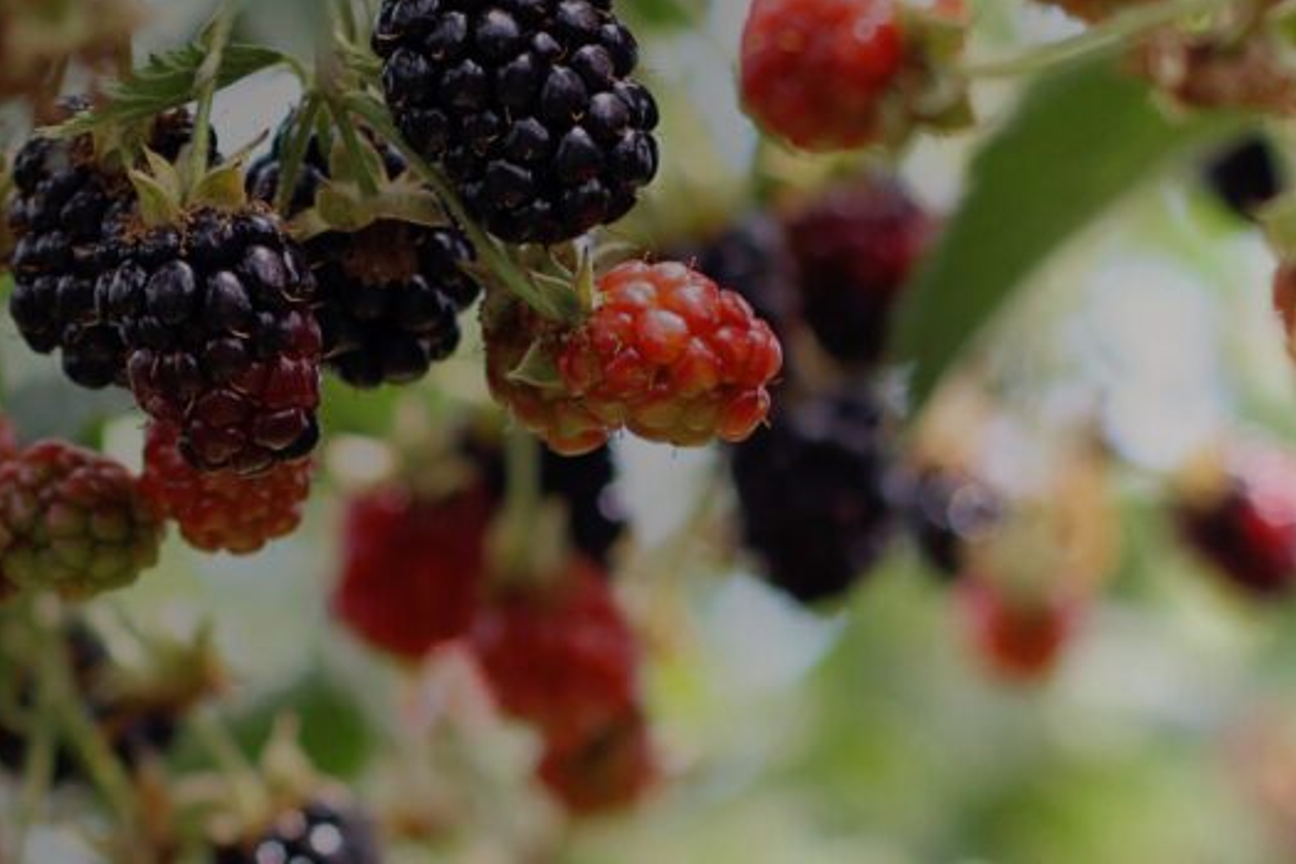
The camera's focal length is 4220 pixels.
(1) Need the farther of the green leaf at 1038,203 and the small red berry at 640,361 from the camera.
Solution: the green leaf
(2) What's the span of the small red berry at 640,361 along its longest direction? In mm, please.
Solution: approx. 22 millimetres
(3) What's the spatial distance between the green leaf at 1038,203 and the blackberry at 517,85? In mm, please.
Solution: approx. 155 millimetres
(4) Say the depth of the blackberry at 517,85. In mm, please.
Solution: approx. 300 millimetres
